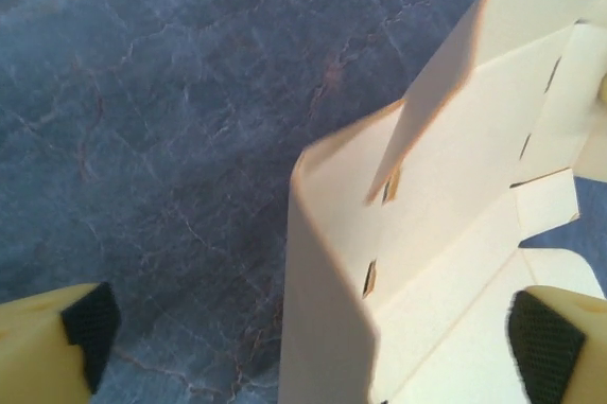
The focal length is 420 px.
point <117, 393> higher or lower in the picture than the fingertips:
lower
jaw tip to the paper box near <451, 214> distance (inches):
4.8
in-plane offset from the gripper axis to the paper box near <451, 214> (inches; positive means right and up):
(2.5, -1.6)
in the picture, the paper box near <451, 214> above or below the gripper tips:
above
